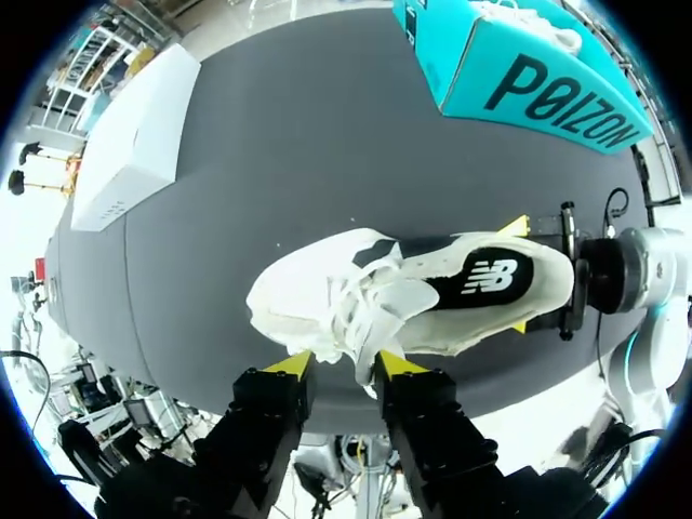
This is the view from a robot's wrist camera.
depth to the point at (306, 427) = 10.3 inches
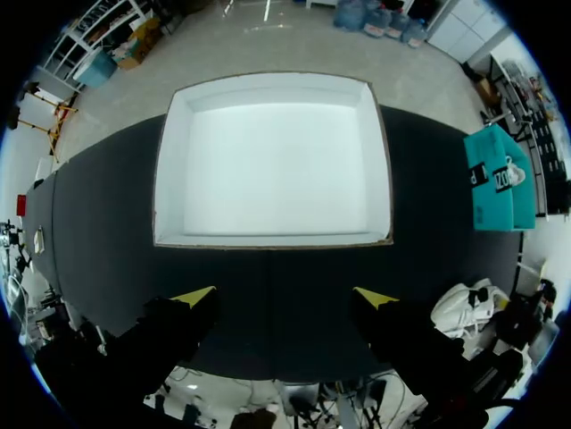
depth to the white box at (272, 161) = 13.8 inches
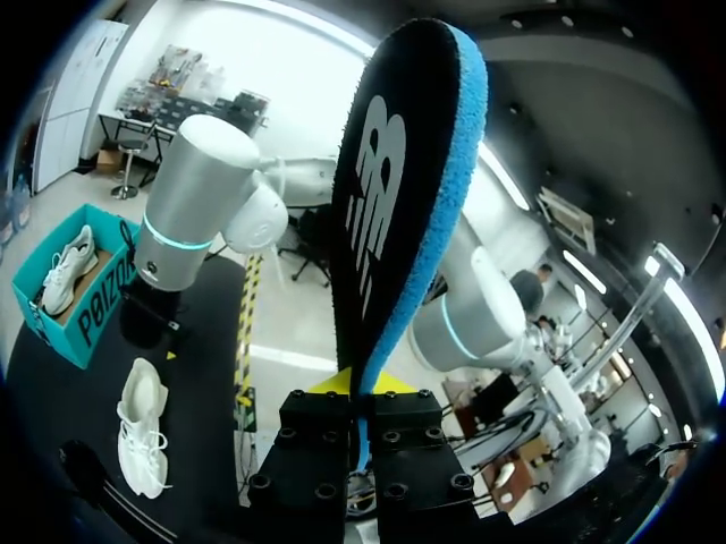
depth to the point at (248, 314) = 64.7 inches
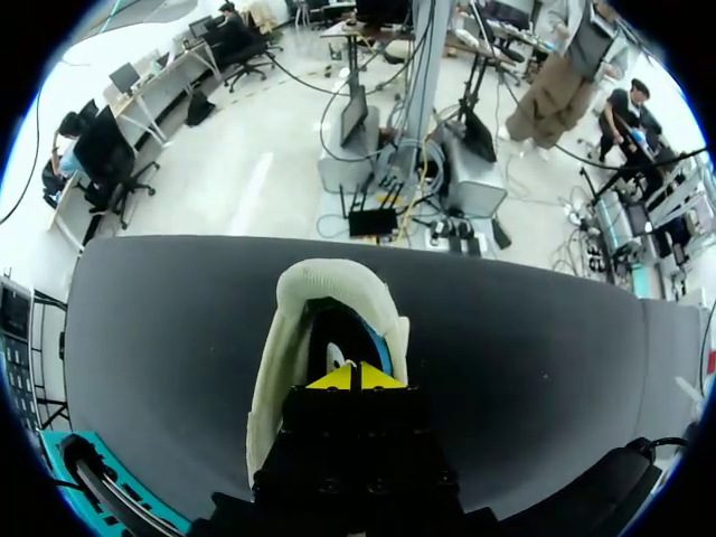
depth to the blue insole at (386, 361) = 4.2 inches
